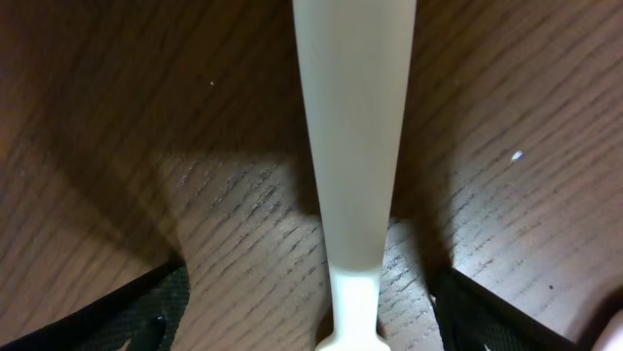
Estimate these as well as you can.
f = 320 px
Prompt: In three-dimensional space, how far apart are the spot at (x=274, y=89) and the spot at (x=137, y=154)? Roughly is fine.
Response: around 38 mm

Prompt: Checking: how far is the spot at (x=566, y=47) from my camera right now? Roughly is fine.
Response: around 65 mm

Prompt: Does the camera see the spot at (x=518, y=80) from a shorter distance than the spot at (x=385, y=244)?
Response: yes

Prompt: Depth estimate for the spot at (x=137, y=154), please. Roughly is fine.
Response: around 78 mm

Prompt: What's the range from the camera to the spot at (x=547, y=36)? Roughly is fine.
Response: around 64 mm

